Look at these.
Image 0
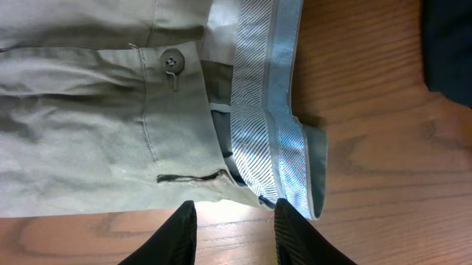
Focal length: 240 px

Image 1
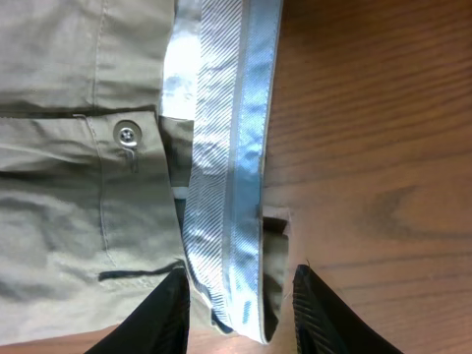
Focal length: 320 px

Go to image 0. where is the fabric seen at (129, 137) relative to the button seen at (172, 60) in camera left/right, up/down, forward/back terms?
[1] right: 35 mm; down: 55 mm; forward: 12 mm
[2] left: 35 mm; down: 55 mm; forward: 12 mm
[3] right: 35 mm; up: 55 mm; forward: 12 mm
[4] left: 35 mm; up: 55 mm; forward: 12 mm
2

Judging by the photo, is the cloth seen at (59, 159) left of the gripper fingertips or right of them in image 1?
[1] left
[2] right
1

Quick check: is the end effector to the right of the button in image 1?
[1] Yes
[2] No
1

